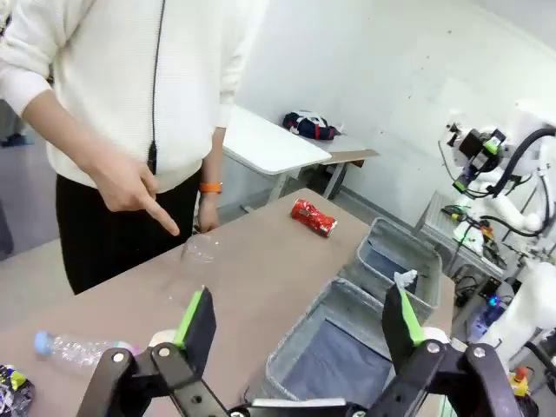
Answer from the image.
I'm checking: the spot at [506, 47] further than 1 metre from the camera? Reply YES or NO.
YES
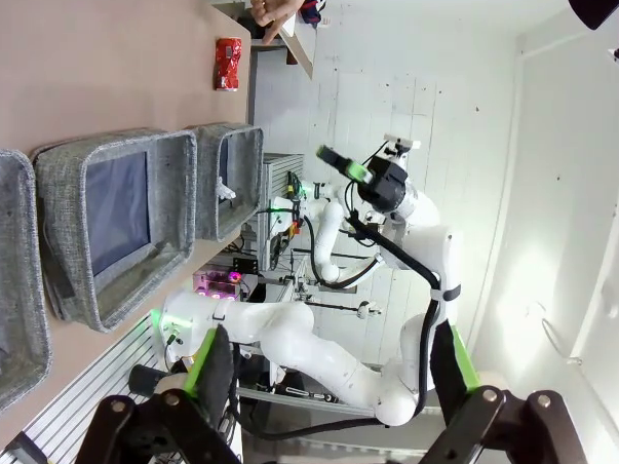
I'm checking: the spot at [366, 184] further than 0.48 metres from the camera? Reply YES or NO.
YES
